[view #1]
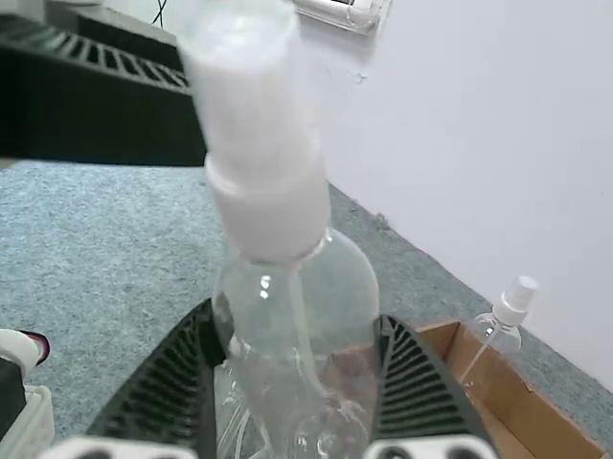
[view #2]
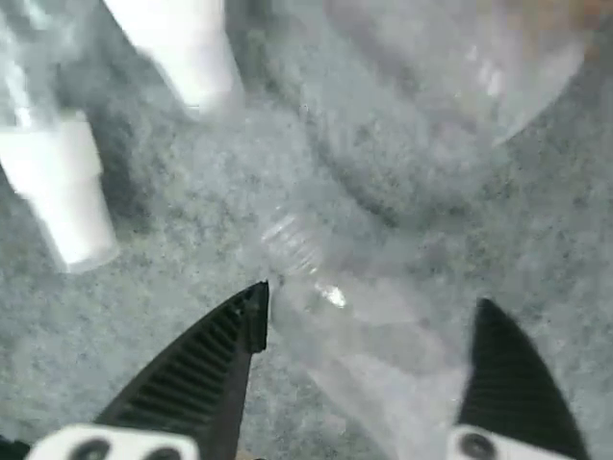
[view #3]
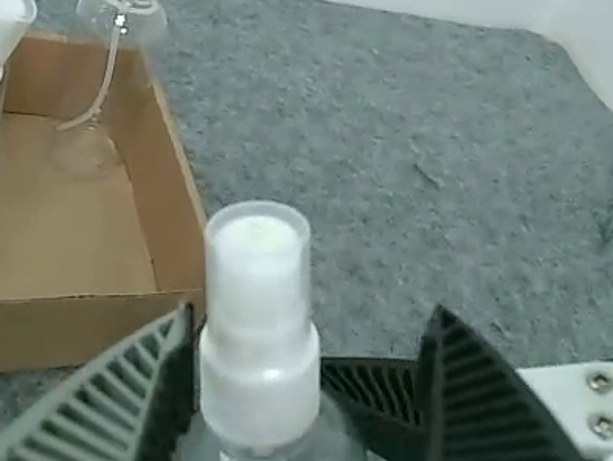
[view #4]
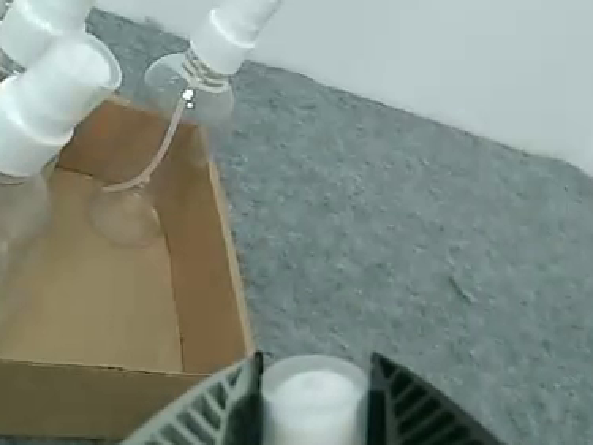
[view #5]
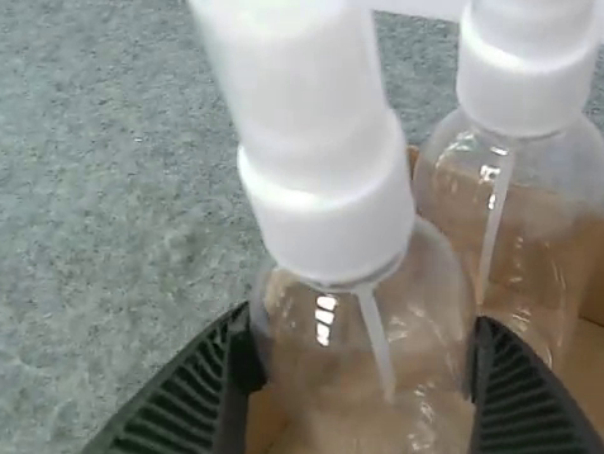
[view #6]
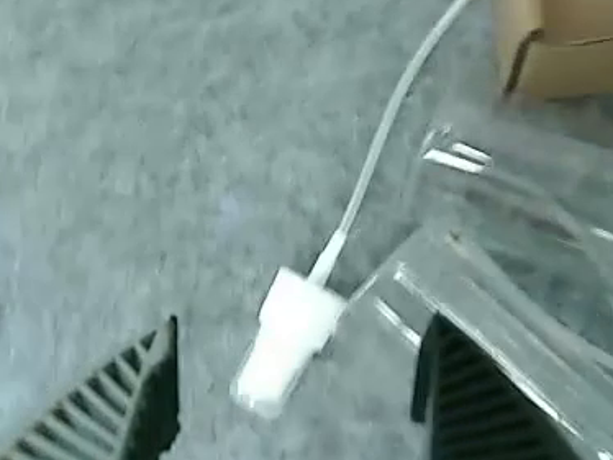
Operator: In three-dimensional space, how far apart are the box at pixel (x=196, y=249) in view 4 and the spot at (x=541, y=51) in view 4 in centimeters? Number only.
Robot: 42.1
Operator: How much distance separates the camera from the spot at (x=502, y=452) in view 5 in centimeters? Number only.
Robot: 8.2
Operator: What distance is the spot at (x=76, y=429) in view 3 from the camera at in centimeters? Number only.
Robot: 9.1
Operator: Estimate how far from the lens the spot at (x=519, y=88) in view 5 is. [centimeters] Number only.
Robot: 9.0
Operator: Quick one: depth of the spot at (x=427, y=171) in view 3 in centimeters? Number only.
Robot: 50.7
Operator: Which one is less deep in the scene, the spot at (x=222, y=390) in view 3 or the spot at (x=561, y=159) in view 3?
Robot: spot at (x=222, y=390) in view 3
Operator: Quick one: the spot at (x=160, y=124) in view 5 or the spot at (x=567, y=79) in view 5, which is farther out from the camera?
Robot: spot at (x=160, y=124) in view 5
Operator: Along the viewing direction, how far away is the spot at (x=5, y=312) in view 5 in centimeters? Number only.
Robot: 23.6
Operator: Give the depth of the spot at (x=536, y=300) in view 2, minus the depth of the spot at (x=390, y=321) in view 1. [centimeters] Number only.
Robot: 2.0
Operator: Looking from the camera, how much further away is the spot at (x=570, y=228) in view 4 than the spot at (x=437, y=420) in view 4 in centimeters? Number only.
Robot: 51.5
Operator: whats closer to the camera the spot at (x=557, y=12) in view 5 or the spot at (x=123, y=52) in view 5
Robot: spot at (x=557, y=12) in view 5
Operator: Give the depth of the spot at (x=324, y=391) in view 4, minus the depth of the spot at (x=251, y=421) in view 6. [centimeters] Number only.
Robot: -11.5
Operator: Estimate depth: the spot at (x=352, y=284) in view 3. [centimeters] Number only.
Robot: 40.6
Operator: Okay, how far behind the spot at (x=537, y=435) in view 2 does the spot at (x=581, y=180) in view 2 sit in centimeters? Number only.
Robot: 4.9
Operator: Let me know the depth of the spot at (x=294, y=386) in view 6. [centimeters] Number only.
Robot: 22.9
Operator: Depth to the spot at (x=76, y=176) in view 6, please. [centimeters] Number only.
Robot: 24.8
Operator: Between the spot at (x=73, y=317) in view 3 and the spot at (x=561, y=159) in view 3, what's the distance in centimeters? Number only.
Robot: 44.6
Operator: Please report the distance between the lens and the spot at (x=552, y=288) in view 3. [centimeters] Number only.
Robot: 47.8
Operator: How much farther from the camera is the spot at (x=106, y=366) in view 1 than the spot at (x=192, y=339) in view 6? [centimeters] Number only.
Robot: 9.9
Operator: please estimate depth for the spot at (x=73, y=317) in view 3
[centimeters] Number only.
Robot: 28.5
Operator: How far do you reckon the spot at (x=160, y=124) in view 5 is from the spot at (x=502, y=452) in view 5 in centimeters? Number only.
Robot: 25.1
